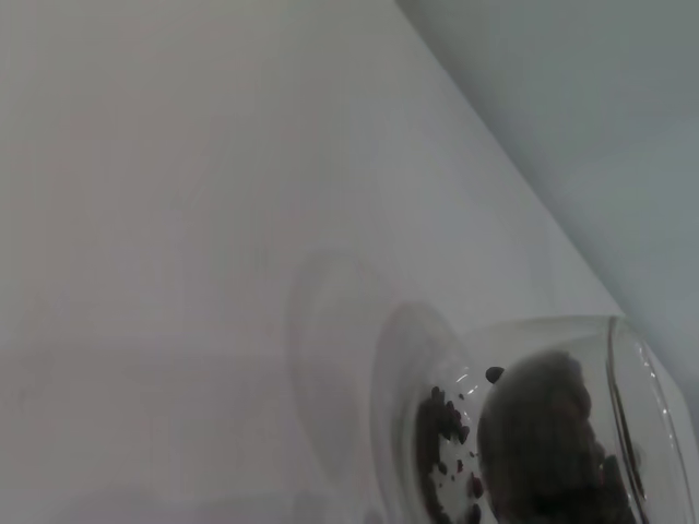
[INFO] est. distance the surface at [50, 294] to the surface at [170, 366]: 3.5 centimeters
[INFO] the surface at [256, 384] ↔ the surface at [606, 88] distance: 33.6 centimeters
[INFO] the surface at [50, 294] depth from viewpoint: 14.5 centimeters
